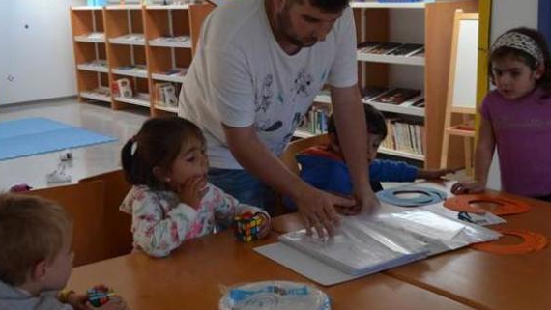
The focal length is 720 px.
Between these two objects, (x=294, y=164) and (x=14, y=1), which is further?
(x=14, y=1)

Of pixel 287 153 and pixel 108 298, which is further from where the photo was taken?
pixel 287 153

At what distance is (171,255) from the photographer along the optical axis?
168cm

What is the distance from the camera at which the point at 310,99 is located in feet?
6.97

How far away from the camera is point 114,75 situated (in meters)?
8.28

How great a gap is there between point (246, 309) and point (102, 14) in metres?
7.57

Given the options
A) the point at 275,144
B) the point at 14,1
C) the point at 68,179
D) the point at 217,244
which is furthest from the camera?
the point at 14,1

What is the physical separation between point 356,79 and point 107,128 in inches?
206

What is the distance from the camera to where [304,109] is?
7.04ft

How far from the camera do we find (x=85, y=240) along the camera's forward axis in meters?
2.05

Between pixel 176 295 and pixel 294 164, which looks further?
pixel 294 164

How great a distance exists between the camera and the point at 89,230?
2047 mm

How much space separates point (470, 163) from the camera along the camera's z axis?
468 cm

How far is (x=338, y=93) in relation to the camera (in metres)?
2.11

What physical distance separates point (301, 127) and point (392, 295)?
4.51 metres

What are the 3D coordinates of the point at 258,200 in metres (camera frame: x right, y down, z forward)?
(-0.05, 0.14, 2.17)

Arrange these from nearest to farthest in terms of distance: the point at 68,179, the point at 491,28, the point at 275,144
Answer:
the point at 275,144 → the point at 491,28 → the point at 68,179

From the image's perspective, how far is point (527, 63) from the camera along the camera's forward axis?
2.32m

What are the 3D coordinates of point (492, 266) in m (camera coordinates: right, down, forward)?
(0.46, 0.24, 1.55)

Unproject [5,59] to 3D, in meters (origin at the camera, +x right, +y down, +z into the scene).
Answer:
(-3.13, -1.11, 8.36)

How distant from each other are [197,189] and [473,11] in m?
3.43

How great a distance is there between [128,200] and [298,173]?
0.78 m

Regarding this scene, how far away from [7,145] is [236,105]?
5.00 m
